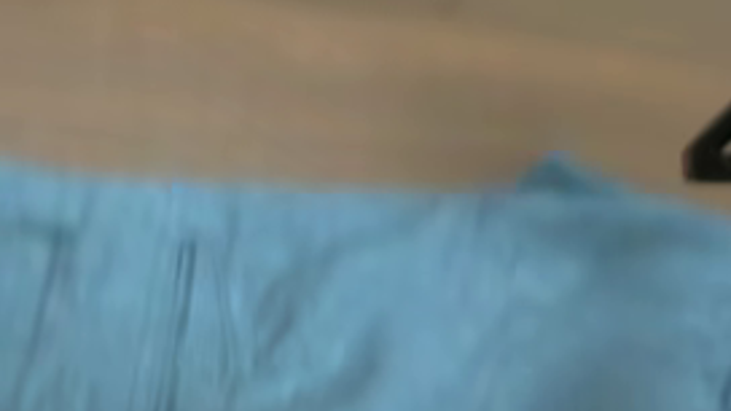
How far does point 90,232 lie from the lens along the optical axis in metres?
0.436

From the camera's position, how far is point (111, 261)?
42.8 cm

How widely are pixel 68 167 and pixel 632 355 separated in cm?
33.7

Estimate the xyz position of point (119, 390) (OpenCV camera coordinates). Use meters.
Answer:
(-0.108, 0.081, 0.385)

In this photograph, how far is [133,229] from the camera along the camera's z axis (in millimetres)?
446

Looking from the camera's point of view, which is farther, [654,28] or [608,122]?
[654,28]

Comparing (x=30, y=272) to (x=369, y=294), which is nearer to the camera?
(x=30, y=272)

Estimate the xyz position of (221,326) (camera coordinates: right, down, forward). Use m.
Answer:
(-0.070, 0.058, 0.426)

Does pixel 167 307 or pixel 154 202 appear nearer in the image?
pixel 167 307

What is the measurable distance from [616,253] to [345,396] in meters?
0.234

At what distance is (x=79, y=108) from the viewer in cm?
48.8

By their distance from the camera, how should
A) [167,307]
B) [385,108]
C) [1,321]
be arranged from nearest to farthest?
[1,321], [167,307], [385,108]

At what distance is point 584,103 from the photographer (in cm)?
69.2

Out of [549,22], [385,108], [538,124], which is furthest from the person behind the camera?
[549,22]

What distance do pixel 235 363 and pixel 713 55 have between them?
609 mm

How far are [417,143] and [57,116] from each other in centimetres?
22.8

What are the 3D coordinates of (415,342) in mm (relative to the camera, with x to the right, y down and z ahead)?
(26, 72, 465)

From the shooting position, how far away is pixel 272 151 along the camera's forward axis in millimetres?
523

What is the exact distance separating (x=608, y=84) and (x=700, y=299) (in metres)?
0.220

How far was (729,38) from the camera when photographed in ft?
2.679

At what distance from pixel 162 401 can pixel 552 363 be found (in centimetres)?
21.8

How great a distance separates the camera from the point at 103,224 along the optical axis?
441mm

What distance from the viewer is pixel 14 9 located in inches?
20.59
